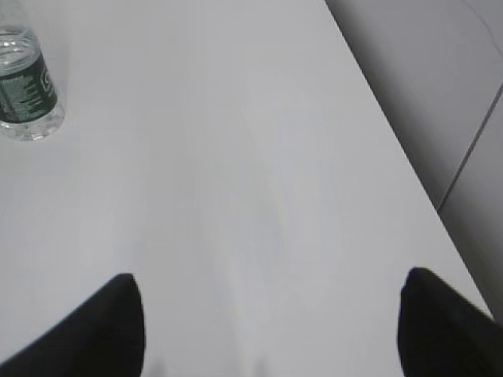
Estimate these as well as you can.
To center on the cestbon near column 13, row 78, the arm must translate left.
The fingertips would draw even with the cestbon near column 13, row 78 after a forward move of 32 cm.
